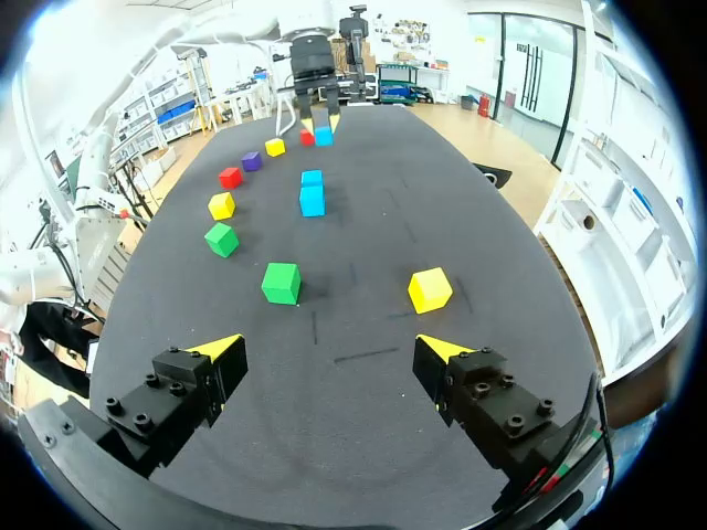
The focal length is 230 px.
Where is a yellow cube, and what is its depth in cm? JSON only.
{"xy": [428, 289], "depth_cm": 19.9}
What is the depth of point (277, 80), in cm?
317.6
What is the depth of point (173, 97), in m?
2.751
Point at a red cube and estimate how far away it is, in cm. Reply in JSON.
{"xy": [232, 179], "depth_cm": 38.0}
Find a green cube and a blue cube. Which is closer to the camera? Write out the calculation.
Green cube: pixel (281, 282), depth ≈ 21.5 cm
Blue cube: pixel (313, 204), depth ≈ 30.6 cm
Depths: 21.5 < 30.6
Closer to the camera: green cube
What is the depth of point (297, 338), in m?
0.209
